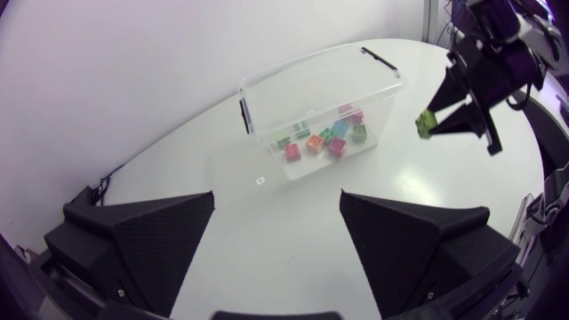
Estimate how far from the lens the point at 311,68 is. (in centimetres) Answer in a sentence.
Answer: The camera is separated from the point at 311,68 by 41.3 cm.
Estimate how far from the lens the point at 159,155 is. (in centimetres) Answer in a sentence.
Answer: The camera is separated from the point at 159,155 by 60.2 cm.
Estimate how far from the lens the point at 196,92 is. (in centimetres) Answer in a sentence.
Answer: The camera is separated from the point at 196,92 by 63.4 cm.
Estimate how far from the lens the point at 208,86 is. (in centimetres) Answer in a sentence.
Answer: The camera is separated from the point at 208,86 by 64.2 cm.
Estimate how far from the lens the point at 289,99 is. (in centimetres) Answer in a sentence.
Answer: The camera is separated from the point at 289,99 by 44.6 cm.
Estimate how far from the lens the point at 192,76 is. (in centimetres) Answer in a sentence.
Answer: The camera is separated from the point at 192,76 by 59.0 cm.
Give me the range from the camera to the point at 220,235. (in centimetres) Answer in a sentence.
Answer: The point at 220,235 sits 38.1 cm from the camera.
